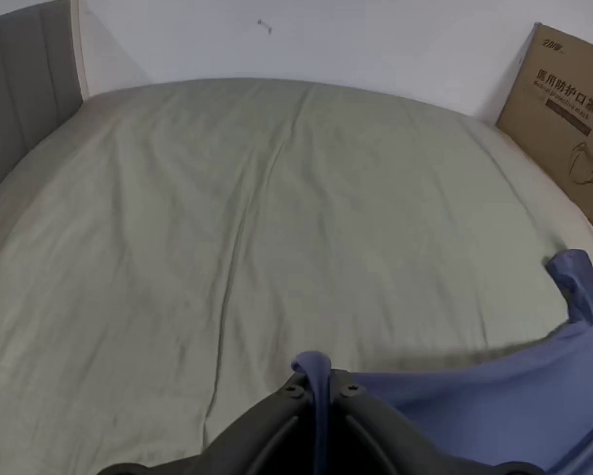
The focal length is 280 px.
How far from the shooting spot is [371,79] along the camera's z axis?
0.787m

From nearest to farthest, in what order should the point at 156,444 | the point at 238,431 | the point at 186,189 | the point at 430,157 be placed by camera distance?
the point at 238,431 < the point at 156,444 < the point at 186,189 < the point at 430,157

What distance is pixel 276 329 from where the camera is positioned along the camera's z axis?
0.220 metres

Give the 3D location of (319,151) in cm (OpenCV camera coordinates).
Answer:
(3.6, -14.0, 43.6)

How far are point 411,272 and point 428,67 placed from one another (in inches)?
32.90

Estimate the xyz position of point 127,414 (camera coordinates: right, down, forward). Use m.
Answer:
(-0.132, 0.129, 0.156)

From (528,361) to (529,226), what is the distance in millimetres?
297

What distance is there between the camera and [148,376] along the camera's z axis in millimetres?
180

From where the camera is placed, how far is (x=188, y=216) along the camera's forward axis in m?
0.304

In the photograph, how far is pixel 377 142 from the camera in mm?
492

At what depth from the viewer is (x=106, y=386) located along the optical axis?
168mm

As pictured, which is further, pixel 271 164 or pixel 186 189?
pixel 271 164

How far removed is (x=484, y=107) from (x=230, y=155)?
1011 millimetres

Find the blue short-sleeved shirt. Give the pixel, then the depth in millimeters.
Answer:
[535,397], 174 millimeters

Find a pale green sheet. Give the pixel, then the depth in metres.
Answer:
[205, 238], 0.283 metres

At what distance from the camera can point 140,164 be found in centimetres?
37.7

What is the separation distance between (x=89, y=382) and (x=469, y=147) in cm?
81.2

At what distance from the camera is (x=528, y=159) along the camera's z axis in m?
0.674
